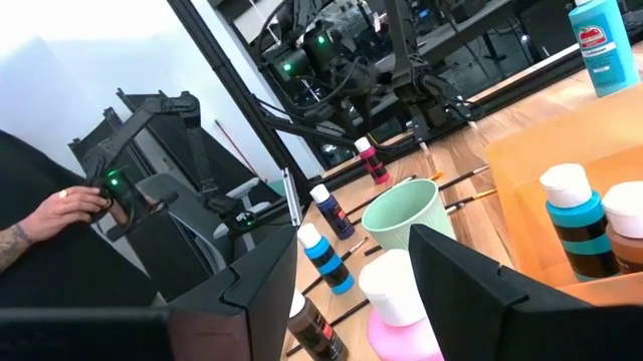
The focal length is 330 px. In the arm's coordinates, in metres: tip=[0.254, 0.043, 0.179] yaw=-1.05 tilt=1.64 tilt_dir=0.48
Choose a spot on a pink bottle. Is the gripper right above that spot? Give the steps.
Pink bottle: pixel (399, 300)
Spot straight below the gripper: below the picture
Gap right in the picture ≈ -0.004 m
Gap up in the picture ≈ 0.017 m
Picture right, in the arm's axes = (cos(yaw), sin(yaw)) = (cos(-1.05), sin(-1.05)) = (0.498, -0.867)
Picture up, in the arm's axes = (-sin(yaw), cos(yaw)) = (0.867, 0.498)
Move = gap right × picture right + gap up × picture up = -0.004 × (0.498, -0.867) + 0.017 × (0.867, 0.498) = (0.013, 0.012) m
Target = tip + move = (0.254, 0.043) + (0.013, 0.012) = (0.267, 0.055) m
Length of the move = √(0.013² + 0.012²) = 0.018 m
Lined up (within 0.02 m)? 0.018 < 0.02, so yes
